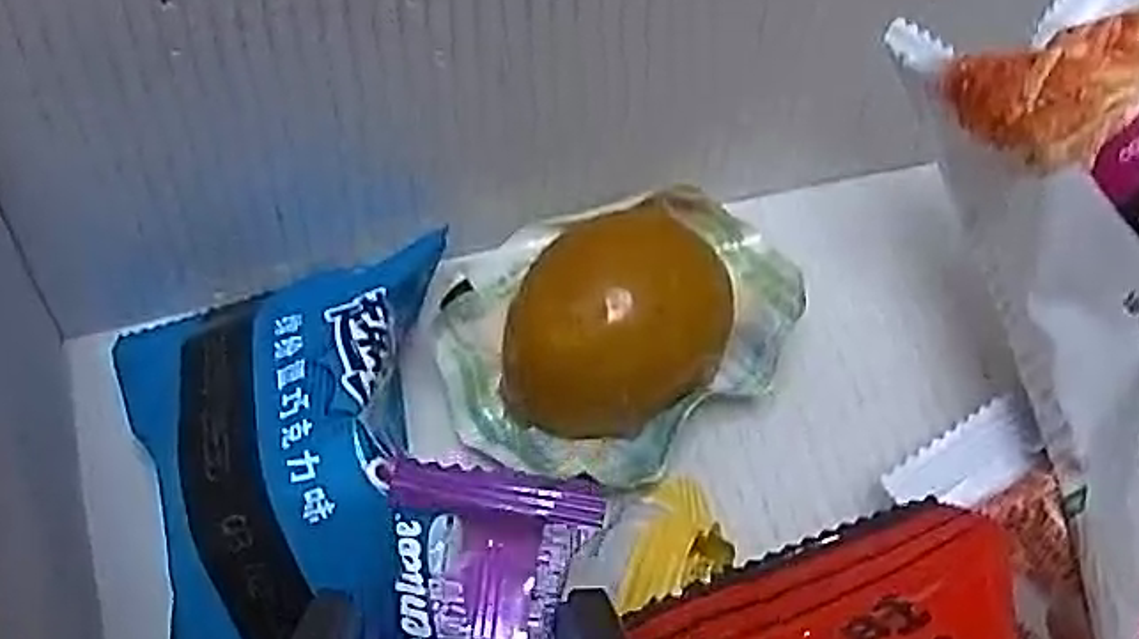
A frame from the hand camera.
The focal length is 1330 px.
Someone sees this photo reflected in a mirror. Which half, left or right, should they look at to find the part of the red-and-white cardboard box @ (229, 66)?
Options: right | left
right
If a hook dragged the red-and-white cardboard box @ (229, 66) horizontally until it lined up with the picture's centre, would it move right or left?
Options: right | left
right
